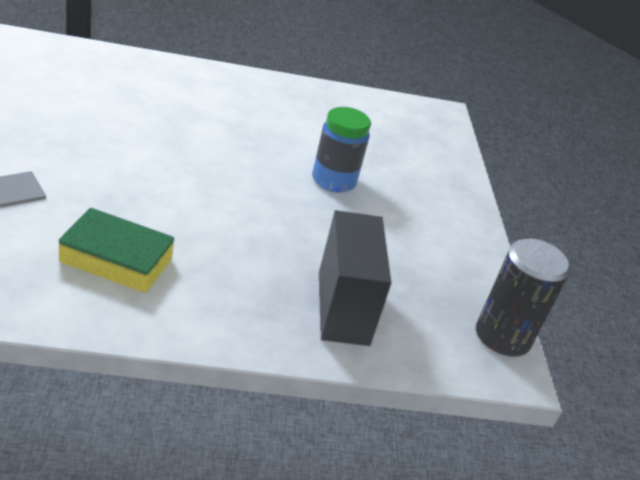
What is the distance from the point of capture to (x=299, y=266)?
0.93 m

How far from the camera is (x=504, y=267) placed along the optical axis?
83.9 cm

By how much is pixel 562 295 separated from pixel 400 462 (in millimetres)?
863

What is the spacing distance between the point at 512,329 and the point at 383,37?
290.1cm

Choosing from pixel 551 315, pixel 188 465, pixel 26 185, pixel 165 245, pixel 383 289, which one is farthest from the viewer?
pixel 551 315

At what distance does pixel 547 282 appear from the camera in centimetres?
81.0

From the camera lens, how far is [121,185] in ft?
3.24

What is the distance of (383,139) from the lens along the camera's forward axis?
1198 millimetres

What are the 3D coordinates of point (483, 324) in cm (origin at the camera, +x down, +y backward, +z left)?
(9.3, -88.1, -18.0)

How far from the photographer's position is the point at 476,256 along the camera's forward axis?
1.02 m

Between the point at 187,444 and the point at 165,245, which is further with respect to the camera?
the point at 187,444

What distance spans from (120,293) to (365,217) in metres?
0.27

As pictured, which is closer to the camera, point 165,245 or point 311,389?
point 311,389

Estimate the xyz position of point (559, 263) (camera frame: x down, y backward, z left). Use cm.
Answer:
(2.4, -82.8, -24.8)

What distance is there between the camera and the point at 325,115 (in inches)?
48.05

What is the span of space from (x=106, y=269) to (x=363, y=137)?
14.56 inches

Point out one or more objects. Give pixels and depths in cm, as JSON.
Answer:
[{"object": "can", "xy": [522, 297], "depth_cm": 82.7}, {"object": "jar", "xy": [341, 149], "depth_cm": 101.7}]

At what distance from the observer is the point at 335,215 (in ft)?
2.84
